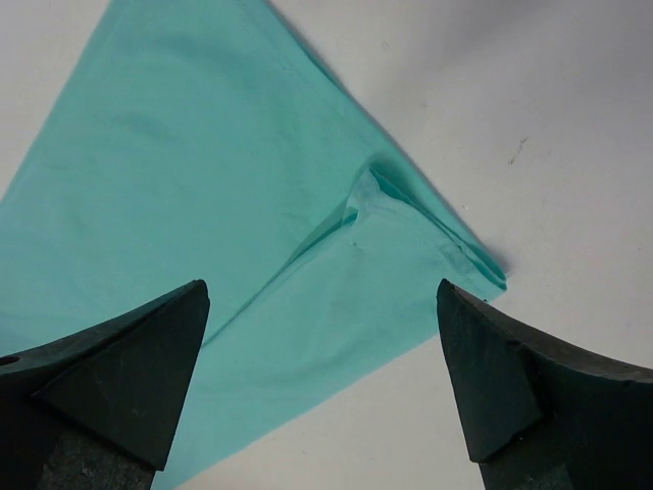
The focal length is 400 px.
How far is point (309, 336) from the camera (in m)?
0.344
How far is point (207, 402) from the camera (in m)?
0.410
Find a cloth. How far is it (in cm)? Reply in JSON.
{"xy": [198, 150], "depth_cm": 27.5}
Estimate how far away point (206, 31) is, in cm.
23.6
